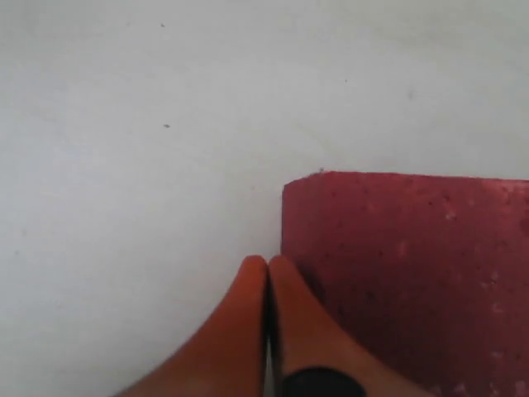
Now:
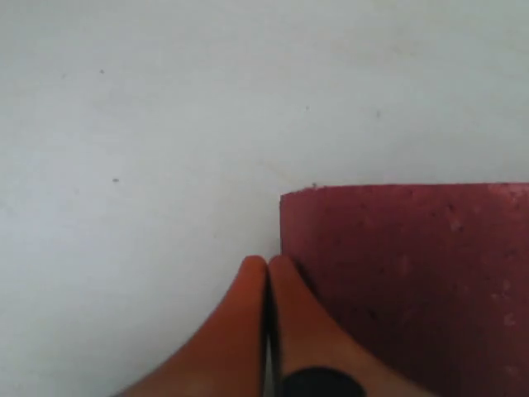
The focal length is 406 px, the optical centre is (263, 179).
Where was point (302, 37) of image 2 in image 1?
[350, 16]
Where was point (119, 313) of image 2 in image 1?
[164, 247]
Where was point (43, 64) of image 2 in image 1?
[115, 12]
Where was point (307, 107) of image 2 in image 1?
[349, 81]
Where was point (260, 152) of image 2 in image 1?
[303, 116]
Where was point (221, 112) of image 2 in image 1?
[271, 76]
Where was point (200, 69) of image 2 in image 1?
[255, 34]
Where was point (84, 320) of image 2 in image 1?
[132, 250]
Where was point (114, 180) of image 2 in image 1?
[169, 126]
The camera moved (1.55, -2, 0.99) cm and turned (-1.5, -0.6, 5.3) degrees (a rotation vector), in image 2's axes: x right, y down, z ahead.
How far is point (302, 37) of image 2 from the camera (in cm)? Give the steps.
In image 1: (350, 16)
Lens distortion: small
Without the rotation = (350, 16) rotated by (1.5, 0.6, -5.3) degrees = (339, -5)
Shift in y = -5 − 37 = -42 px
Pixels from centre = -5 − 179 = -184 px
Depth = (focal length × move down − pixels from centre × move ahead) ÷ shift = (406 × (-2) − (-184) × 0.99) ÷ (-42) = (-812 − (-182.16)) ÷ (-42) = -629.84 ÷ (-42) = 15.0 cm
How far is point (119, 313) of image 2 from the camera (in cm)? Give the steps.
In image 1: (164, 247)
Lens distortion: small
Without the rotation = (164, 247) rotated by (1.5, 0.6, -5.3) degrees = (175, 245)
Shift in y = 245 − 313 = -68 px
Pixels from centre = 245 − 179 = 66 px
Depth = (focal length × move down − pixels from centre × move ahead) ÷ shift = (406 × (-2) − 66 × 0.99) ÷ (-68) = (-812 − 65.34) ÷ (-68) = -877.34 ÷ (-68) = 12.9 cm
